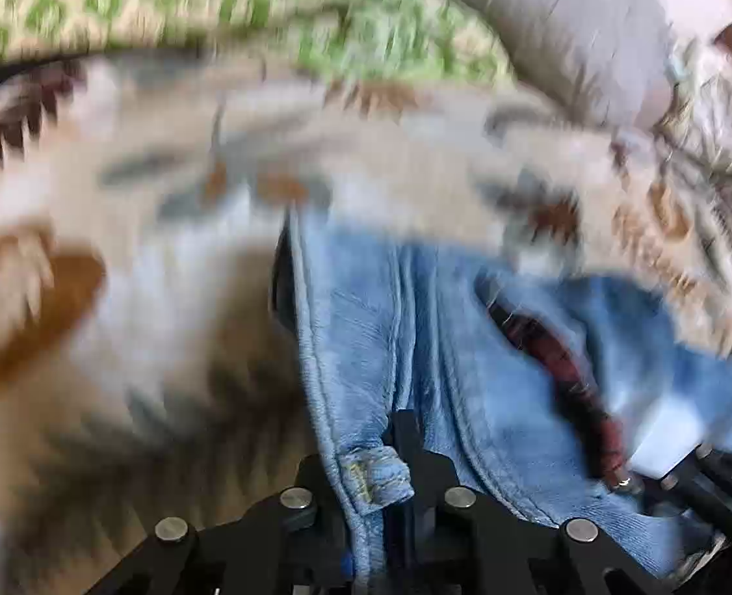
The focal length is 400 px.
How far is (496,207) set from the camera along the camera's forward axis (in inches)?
12.15

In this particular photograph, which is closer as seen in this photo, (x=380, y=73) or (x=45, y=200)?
(x=45, y=200)

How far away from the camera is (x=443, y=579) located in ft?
0.216

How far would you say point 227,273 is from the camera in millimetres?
201

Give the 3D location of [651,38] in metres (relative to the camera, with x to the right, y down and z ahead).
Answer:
(0.477, -0.448, 0.437)

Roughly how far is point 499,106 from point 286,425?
440 mm

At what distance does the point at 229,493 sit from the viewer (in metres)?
0.144

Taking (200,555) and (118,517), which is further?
(118,517)

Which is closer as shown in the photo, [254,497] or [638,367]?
[254,497]

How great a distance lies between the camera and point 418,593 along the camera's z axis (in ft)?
0.244

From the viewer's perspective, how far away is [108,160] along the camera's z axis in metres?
0.219

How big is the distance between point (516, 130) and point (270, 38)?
28.3 cm

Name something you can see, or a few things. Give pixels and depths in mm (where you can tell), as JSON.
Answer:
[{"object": "waistband", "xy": [372, 476], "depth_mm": 85}, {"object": "leaf-print blanket", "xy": [14, 326]}]

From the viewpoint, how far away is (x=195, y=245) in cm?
20.4

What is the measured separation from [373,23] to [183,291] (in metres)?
0.337

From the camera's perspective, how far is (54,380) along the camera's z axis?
13.9cm

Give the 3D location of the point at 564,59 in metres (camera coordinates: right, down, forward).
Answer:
(0.267, -0.327, 0.424)

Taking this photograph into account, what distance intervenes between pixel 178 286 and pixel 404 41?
0.366 metres
